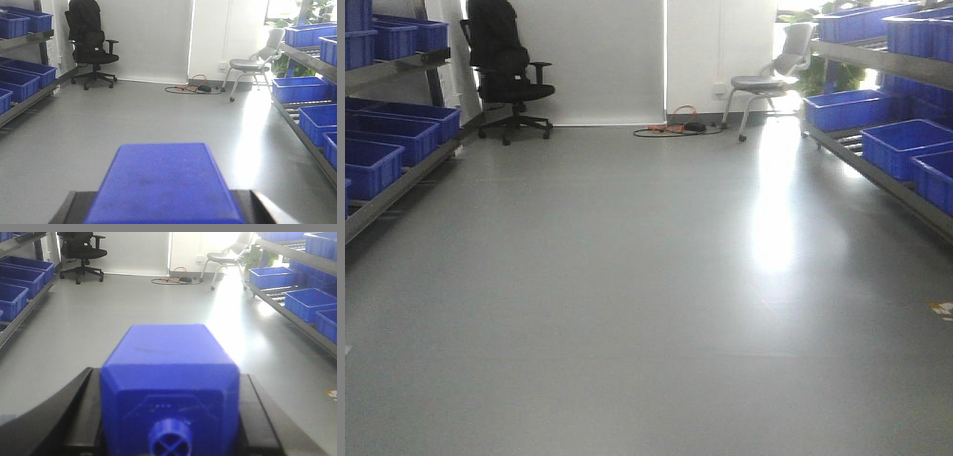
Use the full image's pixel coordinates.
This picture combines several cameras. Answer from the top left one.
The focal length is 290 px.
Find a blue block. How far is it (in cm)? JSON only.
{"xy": [163, 170], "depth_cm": 10.0}
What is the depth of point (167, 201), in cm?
8.2
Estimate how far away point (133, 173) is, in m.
0.10
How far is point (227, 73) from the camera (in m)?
3.68
